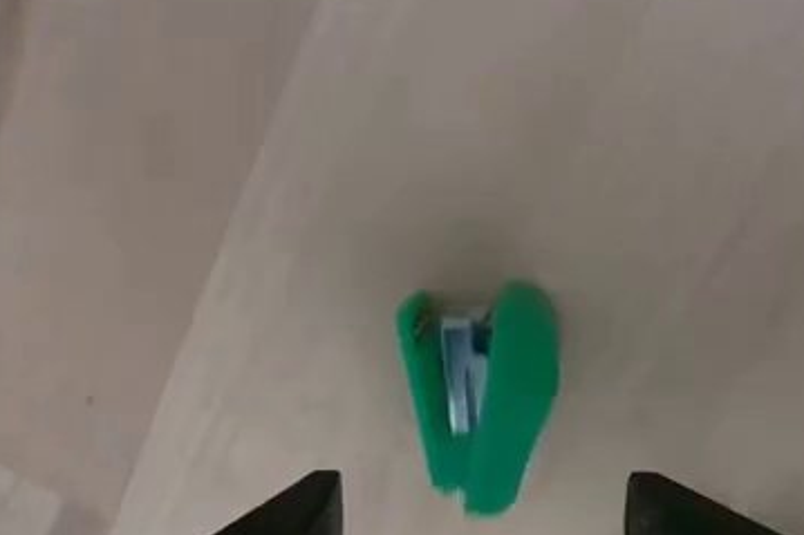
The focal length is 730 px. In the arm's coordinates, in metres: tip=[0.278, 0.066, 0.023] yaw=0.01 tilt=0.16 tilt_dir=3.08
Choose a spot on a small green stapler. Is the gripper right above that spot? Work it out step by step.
Small green stapler: at (480, 392)
Going straight down, the gripper lands at: (492, 434)
Offset right in the picture ~ -0.003 m
Offset up in the picture ~ 0.007 m
Picture right, in the arm's axes = (cos(yaw), sin(yaw)) = (cos(0.01), sin(0.01)) = (1.000, 0.010)
Picture up, in the arm's axes = (-sin(yaw), cos(yaw)) = (-0.010, 1.000)
Move = offset right * picture right + offset up * picture up = -0.003 * (1.000, 0.010) + 0.007 * (-0.010, 1.000) = (-0.003, 0.007) m
Target = tip + move = (0.278, 0.066) + (-0.003, 0.007) = (0.275, 0.073) m
Distance to move = sqrt((-0.003)**2 + 0.007**2) = 0.008 m
Lined up (within 0.02 m)? 0.008 < 0.02, so yes
